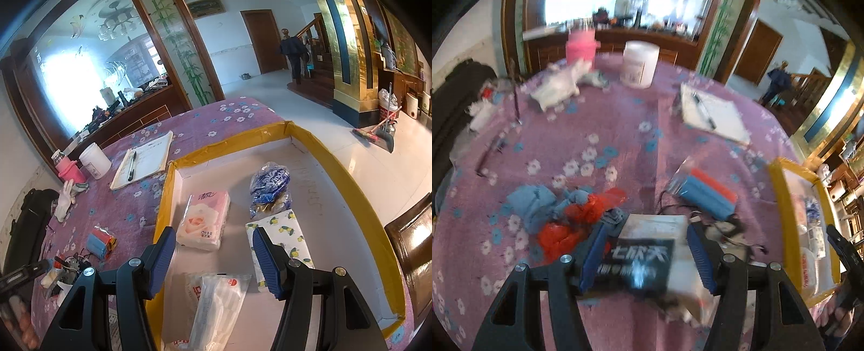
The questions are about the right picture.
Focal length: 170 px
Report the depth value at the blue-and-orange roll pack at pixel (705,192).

The depth is 0.212 meters.

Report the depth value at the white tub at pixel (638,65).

The depth is 0.313 meters.

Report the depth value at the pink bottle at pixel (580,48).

The depth is 0.273 meters.

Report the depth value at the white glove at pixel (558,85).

The depth is 0.265 meters.

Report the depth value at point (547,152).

The depth is 0.223 meters.

